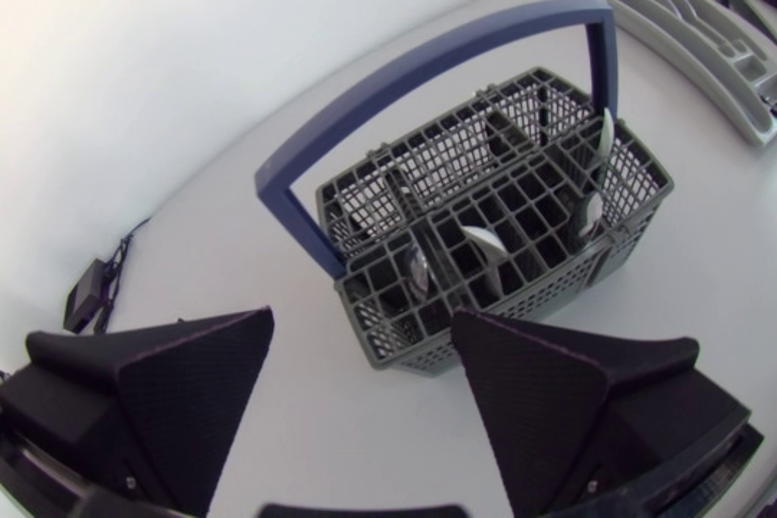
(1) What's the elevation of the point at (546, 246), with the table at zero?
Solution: It's 11.5 cm up.
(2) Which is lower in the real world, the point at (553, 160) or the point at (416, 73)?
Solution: It's the point at (553, 160).
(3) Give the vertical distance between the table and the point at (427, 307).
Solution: It's 11.7 cm up.
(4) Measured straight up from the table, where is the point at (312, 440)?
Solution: It's 0.0 cm up.
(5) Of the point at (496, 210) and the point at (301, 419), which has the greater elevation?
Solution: It's the point at (496, 210).
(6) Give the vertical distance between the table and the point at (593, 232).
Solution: Its height is 11.8 cm.
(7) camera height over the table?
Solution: The camera is at 28.4 cm.
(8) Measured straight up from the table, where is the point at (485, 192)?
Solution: Its height is 11.8 cm.
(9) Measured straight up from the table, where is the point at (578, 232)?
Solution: Its height is 12.1 cm.
